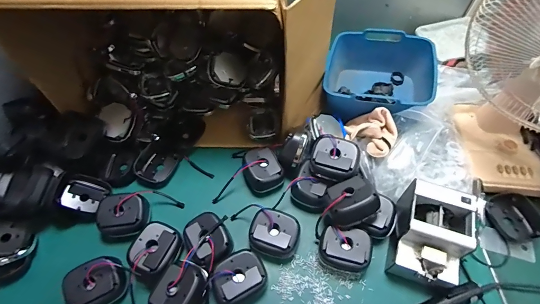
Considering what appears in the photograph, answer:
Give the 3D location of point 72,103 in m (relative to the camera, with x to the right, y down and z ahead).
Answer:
(-0.637, -0.158, 0.973)

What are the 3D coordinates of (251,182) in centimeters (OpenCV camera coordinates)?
(-5.0, 8.2, 79.7)

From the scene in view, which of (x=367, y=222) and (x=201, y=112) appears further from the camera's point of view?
(x=201, y=112)

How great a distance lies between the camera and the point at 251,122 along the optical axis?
915 millimetres

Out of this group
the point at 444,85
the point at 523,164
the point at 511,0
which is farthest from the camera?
the point at 444,85

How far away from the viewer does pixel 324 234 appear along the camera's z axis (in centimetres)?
68.4

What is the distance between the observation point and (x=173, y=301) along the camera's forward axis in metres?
0.621

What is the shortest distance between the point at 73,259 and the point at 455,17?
132.9 centimetres

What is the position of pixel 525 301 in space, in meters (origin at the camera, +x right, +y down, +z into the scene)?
(0.574, 0.336, 0.679)

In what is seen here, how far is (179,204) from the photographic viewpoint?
0.802 meters

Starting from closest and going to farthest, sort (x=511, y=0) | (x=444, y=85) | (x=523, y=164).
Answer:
(x=511, y=0) < (x=523, y=164) < (x=444, y=85)

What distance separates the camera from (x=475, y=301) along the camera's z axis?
62.6 cm

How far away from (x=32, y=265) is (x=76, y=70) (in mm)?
564

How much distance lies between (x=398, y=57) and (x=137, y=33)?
2.567 ft

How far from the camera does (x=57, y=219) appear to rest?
30.62 inches

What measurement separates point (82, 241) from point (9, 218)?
18.4 centimetres

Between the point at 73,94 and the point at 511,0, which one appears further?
the point at 73,94

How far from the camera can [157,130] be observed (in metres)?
0.911

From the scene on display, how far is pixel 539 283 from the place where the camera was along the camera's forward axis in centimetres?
68.3

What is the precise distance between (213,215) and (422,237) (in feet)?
1.494

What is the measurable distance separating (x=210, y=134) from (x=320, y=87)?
0.350 m

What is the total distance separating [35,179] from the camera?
740 millimetres
